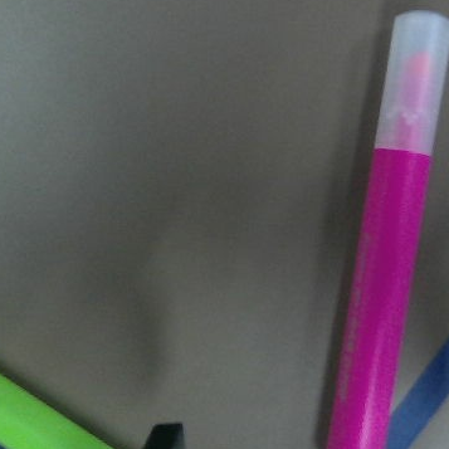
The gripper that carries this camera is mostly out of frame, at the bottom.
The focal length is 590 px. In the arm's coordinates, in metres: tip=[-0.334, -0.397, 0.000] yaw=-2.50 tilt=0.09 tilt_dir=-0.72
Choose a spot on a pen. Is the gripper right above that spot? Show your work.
Pen: pixel (420, 34)
Where the gripper would land: (333, 443)
Gap right in the image ≈ 0.026 m
Gap up in the image ≈ 0.109 m
Image right, in the arm's axes = (cos(yaw), sin(yaw)) = (cos(-2.50), sin(-2.50)) = (-0.801, -0.598)
Image up, in the arm's axes = (-sin(yaw), cos(yaw)) = (0.598, -0.801)
Move = gap right · image right + gap up · image up = 0.026 · (-0.801, -0.598) + 0.109 · (0.598, -0.801) = (0.044, -0.103) m
New position = tip + move = (-0.334, -0.397) + (0.044, -0.103) = (-0.290, -0.500) m
Length of the move = √(0.044² + (-0.103)²) = 0.112 m
Lined up (within 0.02 m)? 0.112 ≥ 0.02, so no
